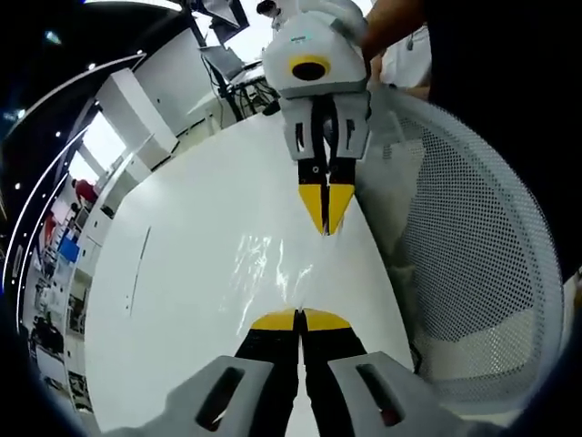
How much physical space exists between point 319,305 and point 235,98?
3.193 feet

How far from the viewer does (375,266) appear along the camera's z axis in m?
0.23

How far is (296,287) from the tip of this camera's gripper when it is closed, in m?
0.14

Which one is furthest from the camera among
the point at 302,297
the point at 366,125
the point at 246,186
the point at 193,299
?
the point at 246,186

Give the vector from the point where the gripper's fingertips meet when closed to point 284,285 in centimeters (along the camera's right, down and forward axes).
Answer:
(-1.4, 4.3, 13.5)

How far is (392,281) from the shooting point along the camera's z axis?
236 millimetres

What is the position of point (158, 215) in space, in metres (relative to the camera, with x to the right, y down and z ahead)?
(-0.438, -0.010, 0.503)

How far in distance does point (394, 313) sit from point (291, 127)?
23.3 centimetres

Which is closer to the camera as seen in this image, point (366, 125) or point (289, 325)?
point (289, 325)

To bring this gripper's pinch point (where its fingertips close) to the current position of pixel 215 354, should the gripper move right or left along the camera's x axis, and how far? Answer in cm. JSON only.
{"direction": "left", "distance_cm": 11.9}

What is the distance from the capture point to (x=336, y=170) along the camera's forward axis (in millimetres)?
156

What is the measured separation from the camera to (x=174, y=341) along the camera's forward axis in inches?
9.62

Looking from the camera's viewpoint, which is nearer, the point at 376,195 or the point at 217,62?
the point at 376,195

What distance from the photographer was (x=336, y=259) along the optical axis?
0.26 m

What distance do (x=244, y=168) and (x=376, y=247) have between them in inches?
14.39

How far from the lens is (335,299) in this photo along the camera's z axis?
0.23m

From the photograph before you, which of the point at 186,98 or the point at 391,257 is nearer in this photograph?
the point at 391,257

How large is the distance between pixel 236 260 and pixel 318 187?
0.21m

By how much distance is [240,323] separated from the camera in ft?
0.79

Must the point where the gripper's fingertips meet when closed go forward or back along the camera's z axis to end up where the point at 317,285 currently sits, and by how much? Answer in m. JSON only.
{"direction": "forward", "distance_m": 0.120}

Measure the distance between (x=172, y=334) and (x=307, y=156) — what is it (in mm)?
373

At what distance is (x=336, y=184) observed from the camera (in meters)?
0.16

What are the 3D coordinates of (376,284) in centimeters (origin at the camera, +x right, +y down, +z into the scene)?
(10.2, 8.4, 22.0)

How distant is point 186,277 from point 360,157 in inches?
14.11

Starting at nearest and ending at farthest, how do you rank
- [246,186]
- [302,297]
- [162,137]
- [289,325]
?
[289,325]
[302,297]
[246,186]
[162,137]

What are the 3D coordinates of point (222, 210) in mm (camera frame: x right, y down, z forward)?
(-160, -16, 398)

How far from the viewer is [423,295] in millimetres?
199
